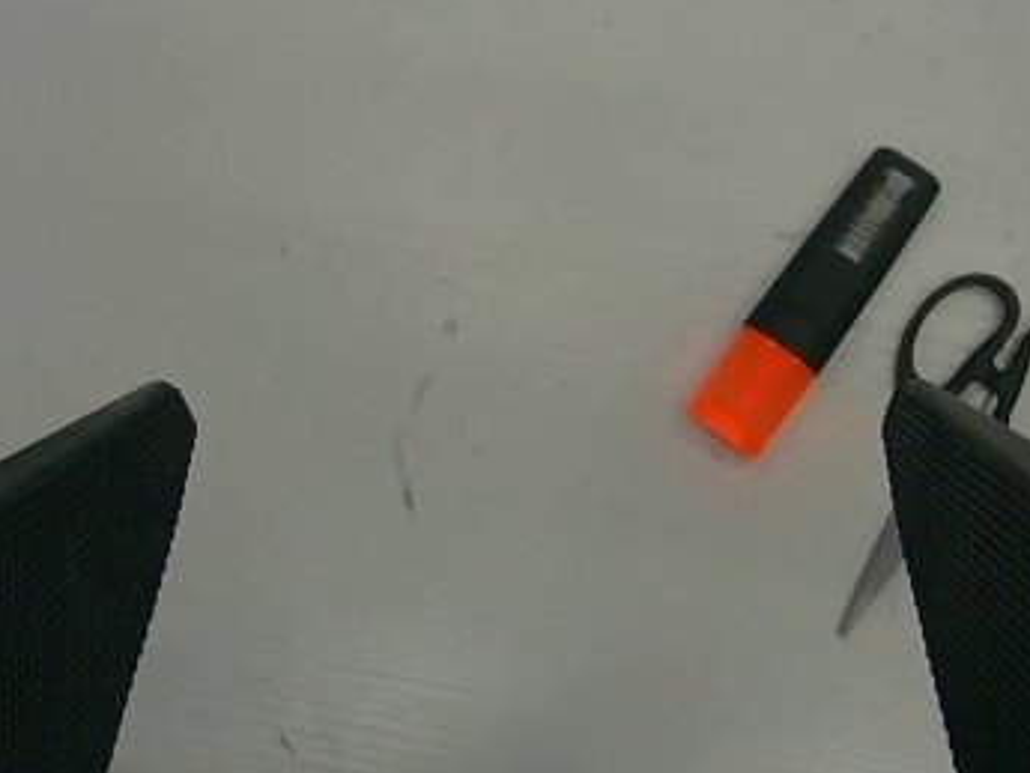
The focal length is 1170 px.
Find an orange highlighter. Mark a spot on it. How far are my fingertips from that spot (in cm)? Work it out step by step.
Where the fingertips would meet: pixel (521, 473), depth ≈ 14.8 cm
Orange highlighter: pixel (816, 299), depth ≈ 34.9 cm
Ahead = object depth − fingertip depth = 34.9 − 14.8 = 20.1 cm
Right of the fingertips ≈ 7.7 cm
Down from the fingertips ≈ -1.9 cm
Total distance = √(ahead² + right² + down²) = √(20.1² + 7.7² + (-1.9)²) = 21.6 cm
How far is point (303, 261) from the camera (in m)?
0.380
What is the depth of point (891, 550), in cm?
34.6
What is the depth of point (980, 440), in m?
0.121
